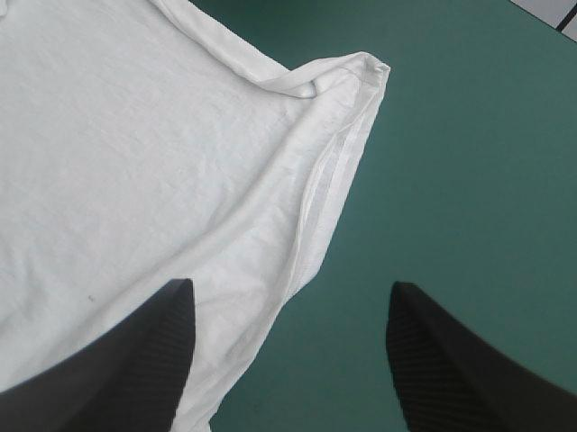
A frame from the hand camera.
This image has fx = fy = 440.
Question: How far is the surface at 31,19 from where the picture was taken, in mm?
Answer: approximately 405 mm

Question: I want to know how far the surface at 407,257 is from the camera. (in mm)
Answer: approximately 398 mm

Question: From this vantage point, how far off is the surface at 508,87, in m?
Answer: approximately 0.477 m

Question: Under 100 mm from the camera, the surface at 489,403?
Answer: yes

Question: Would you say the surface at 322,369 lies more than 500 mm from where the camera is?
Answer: no

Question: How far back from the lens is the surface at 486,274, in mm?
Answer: approximately 404 mm

